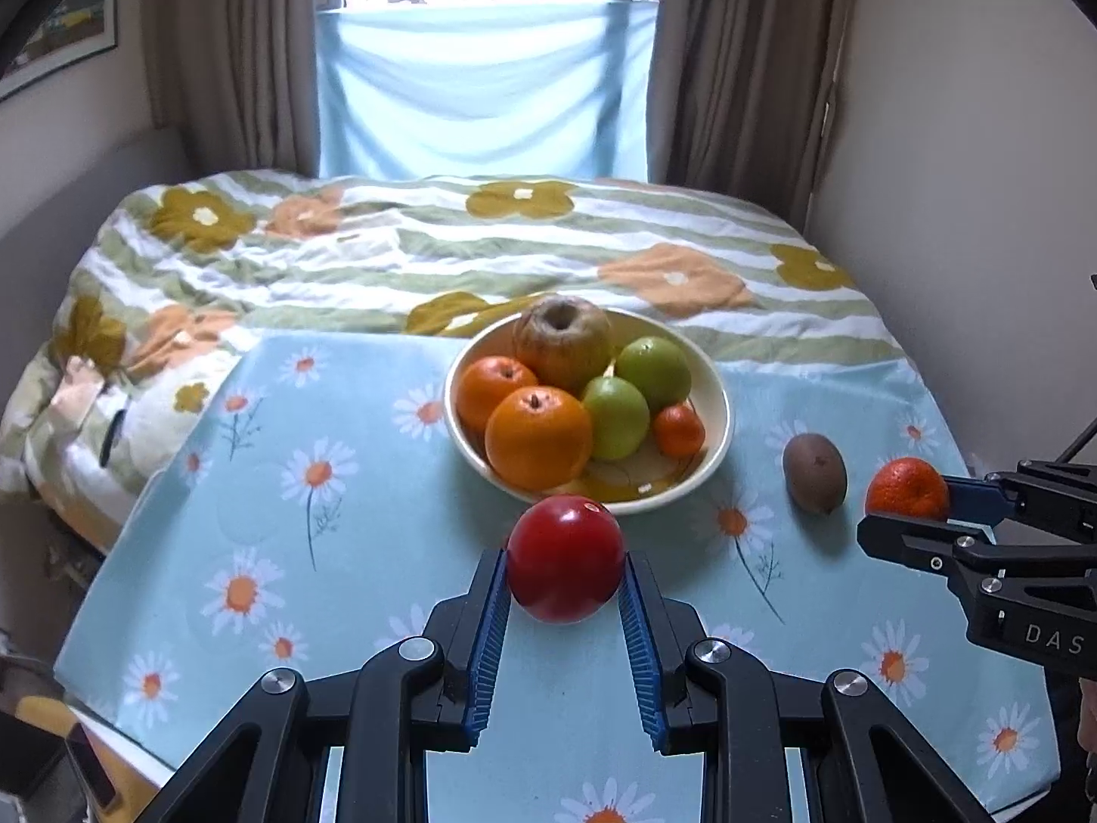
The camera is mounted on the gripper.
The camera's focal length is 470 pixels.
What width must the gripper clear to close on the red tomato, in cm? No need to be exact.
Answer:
Roughly 3 cm
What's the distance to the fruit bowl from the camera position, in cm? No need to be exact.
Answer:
Roughly 31 cm
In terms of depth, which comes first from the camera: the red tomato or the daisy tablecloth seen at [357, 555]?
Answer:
The red tomato
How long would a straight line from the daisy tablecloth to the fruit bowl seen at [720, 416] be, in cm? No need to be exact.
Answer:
Roughly 26 cm
